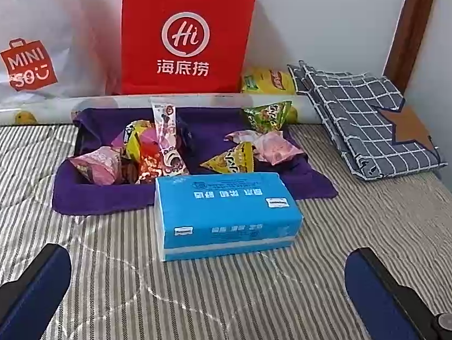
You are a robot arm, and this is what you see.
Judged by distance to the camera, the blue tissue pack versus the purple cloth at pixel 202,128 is closer.
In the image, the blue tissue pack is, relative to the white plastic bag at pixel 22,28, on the right.
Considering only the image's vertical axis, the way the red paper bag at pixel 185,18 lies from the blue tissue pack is up.
